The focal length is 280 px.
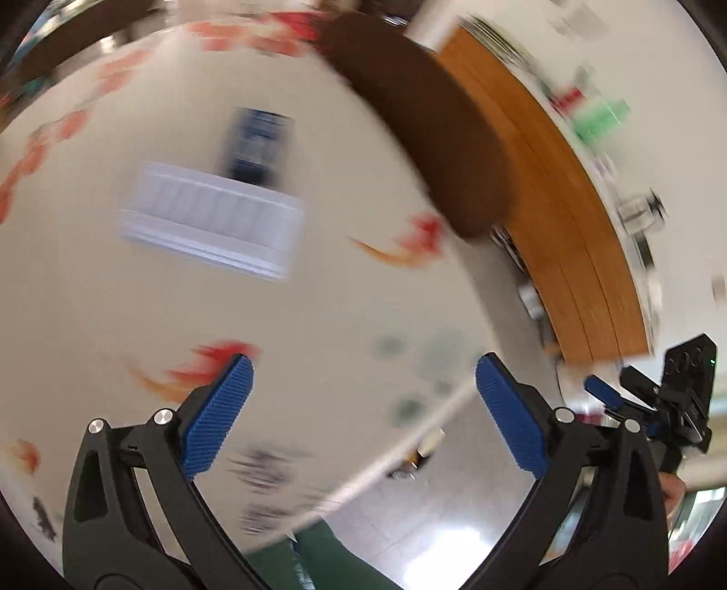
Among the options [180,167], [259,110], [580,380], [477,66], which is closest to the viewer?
[180,167]

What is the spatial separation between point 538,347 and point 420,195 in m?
1.556

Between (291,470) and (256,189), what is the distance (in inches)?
9.24

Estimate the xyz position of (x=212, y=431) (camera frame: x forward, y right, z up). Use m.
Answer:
(0.069, -0.047, -0.045)

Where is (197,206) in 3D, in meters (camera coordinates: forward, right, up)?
(0.194, -0.137, 0.065)

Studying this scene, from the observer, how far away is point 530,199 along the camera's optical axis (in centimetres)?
106.6

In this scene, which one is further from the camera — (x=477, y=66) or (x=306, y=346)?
(x=477, y=66)

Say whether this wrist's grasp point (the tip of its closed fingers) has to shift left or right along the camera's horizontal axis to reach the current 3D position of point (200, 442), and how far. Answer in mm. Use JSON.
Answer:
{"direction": "left", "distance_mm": 47}

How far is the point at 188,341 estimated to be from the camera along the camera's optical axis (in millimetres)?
179

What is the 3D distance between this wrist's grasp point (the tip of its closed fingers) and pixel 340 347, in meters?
0.097

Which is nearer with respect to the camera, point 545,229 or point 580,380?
point 545,229

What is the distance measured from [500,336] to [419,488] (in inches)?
32.98

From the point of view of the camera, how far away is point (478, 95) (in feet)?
3.250

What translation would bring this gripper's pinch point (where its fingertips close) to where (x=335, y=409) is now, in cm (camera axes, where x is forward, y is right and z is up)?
(7.8, -2.4, -6.3)

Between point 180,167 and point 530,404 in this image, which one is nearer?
point 530,404

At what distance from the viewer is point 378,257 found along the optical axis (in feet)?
0.849

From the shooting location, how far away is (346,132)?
285 millimetres

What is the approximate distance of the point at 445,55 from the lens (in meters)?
0.972

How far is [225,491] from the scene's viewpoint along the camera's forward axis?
156mm

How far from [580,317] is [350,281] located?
136.1 cm

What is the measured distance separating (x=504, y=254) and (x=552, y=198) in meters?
0.555

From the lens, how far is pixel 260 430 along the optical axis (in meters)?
0.182

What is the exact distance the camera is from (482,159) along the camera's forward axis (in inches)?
10.27

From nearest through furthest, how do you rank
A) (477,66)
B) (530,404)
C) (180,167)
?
(530,404) < (180,167) < (477,66)

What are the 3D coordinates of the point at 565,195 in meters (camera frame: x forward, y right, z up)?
(0.909, 0.832, 0.375)

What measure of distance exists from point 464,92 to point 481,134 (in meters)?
0.061

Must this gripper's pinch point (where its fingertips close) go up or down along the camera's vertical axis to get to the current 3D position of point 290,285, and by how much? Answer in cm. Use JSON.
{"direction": "up", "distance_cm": 3.5}
